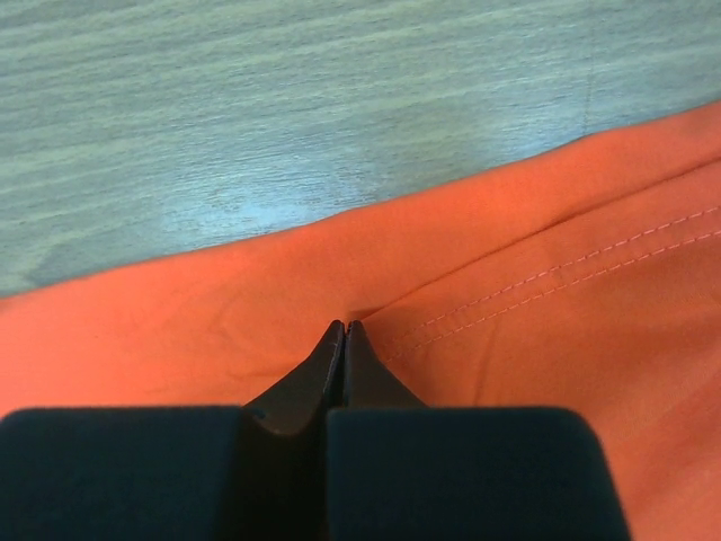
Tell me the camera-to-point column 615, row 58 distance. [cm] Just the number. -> 12.9
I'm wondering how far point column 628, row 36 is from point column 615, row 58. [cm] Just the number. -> 0.6
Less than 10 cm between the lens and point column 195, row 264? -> no
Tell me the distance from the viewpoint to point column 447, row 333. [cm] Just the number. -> 14.7
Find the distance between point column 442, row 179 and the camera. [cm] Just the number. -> 14.5
